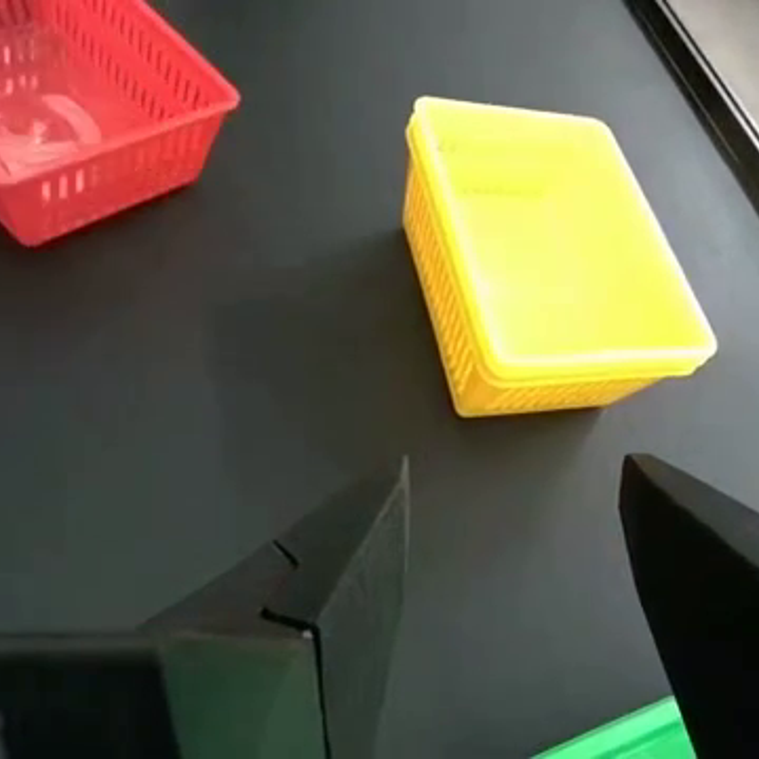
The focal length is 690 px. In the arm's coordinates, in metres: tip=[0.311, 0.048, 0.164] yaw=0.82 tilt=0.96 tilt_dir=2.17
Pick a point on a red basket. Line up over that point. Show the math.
Red basket: at (57, 93)
Going straight down, the gripper lands at: (351, 681)
Gap right in the image ≈ -0.171 m
Gap up in the image ≈ 0.256 m
Image right, in the arm's axes = (cos(yaw), sin(yaw)) = (cos(0.82), sin(0.82)) = (0.682, 0.731)
Image up, in the arm's axes = (-sin(yaw), cos(yaw)) = (-0.731, 0.682)
Move = gap right × image right + gap up × image up = -0.171 × (0.682, 0.731) + 0.256 × (-0.731, 0.682) = (-0.304, 0.050) m
Target = tip + move = (0.311, 0.048) + (-0.304, 0.050) = (0.007, 0.098) m
Length of the move = √((-0.304)² + 0.050²) = 0.308 m
Already lined up (within 0.02 m)? 0.308 ≥ 0.02, so no
